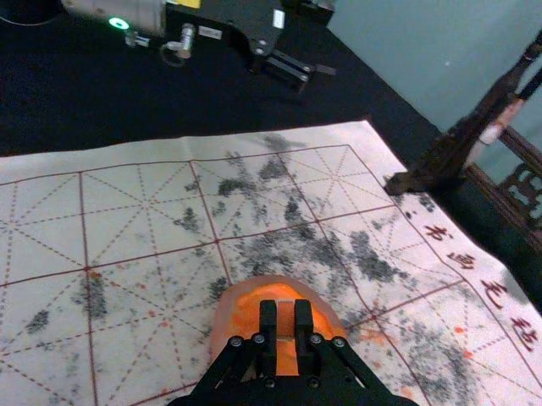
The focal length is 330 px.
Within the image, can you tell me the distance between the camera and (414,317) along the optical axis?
0.854 ft

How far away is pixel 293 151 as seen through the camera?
378mm

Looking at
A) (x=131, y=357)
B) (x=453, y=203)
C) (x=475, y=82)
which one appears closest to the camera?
(x=131, y=357)

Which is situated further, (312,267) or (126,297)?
(312,267)

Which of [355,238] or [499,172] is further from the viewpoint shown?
[499,172]

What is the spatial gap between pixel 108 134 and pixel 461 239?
1.216ft

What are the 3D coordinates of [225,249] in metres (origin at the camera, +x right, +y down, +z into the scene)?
(-0.036, 0.039, 0.275)

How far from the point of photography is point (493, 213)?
0.367 m

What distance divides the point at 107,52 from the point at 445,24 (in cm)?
44.9

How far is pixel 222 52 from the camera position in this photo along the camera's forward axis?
496mm

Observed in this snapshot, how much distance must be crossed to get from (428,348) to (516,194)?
0.159 m

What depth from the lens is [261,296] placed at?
0.783 ft

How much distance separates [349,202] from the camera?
1.117 feet

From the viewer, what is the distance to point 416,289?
0.918 ft

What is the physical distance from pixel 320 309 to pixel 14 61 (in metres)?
0.435

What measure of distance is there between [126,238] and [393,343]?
21.9 cm

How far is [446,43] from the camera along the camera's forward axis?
0.445 metres

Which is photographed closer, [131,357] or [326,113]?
[131,357]

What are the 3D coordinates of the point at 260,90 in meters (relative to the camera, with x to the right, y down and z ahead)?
(-0.011, -0.153, 0.450)

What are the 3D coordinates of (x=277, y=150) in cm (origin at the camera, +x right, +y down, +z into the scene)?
(1.0, -5.9, 37.4)

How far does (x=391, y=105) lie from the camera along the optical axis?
1.615 feet

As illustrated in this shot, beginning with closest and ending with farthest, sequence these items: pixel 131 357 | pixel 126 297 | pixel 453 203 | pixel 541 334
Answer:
pixel 131 357, pixel 126 297, pixel 541 334, pixel 453 203

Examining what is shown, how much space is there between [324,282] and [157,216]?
150 mm
